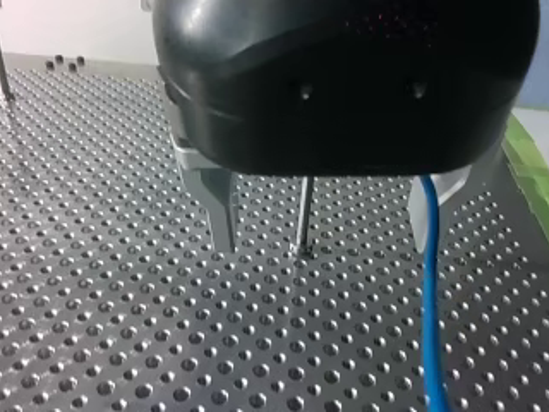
Q: The spot at (156,359) is how far from the perforated table located at (90,301)?
Options: 1 inch | 3 inches
A: 3 inches
Q: Camera-to-spot at (544,88) range?
Options: 17 inches | 24 inches | 33 inches
A: 33 inches
Q: What's the camera depth reading for the perforated table located at (90,301)?
Options: 6 inches | 3 inches | 13 inches
A: 13 inches
